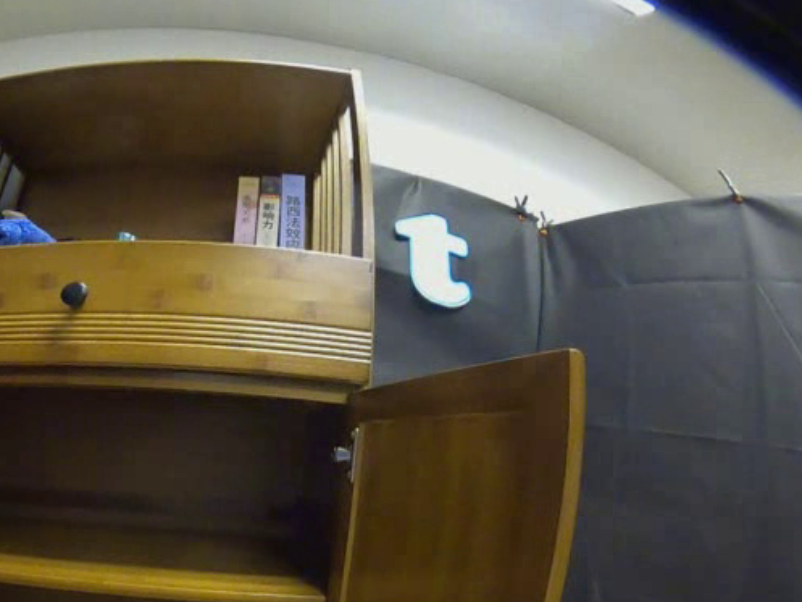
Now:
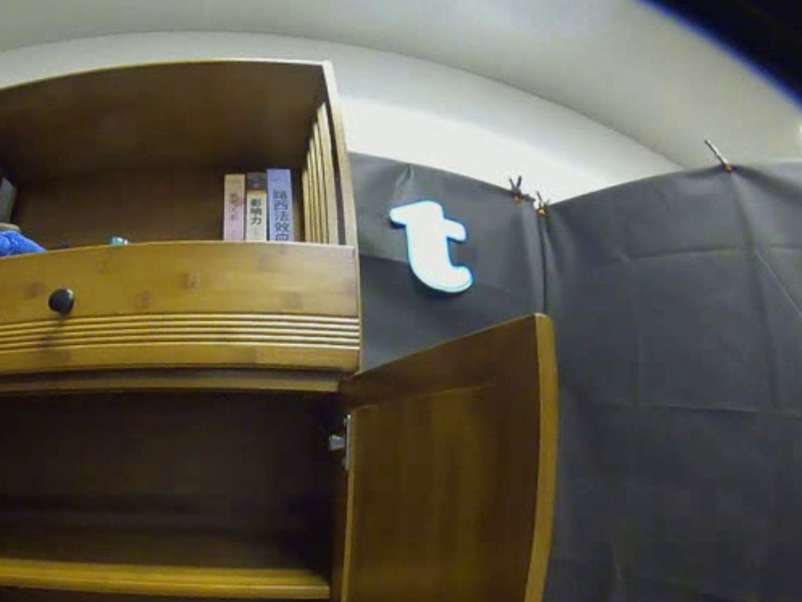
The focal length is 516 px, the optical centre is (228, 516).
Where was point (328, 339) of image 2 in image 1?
[340, 351]
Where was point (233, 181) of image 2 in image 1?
[247, 184]
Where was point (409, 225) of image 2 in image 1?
[413, 237]
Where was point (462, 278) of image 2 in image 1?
[461, 294]
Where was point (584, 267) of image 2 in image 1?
[583, 289]
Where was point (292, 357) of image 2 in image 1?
[303, 366]
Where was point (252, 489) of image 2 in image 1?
[243, 493]
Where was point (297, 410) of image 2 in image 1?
[294, 418]
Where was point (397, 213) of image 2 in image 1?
[403, 225]
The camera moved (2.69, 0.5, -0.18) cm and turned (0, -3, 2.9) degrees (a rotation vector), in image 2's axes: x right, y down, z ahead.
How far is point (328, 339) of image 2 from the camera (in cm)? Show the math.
Match in image 1: (340, 351)
Lens distortion: too large to triangulate
Estimated depth ≈ 45.1 cm
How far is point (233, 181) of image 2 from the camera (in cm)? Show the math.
Match in image 1: (247, 184)
Lens distortion: too large to triangulate
Estimated depth ≈ 66.0 cm
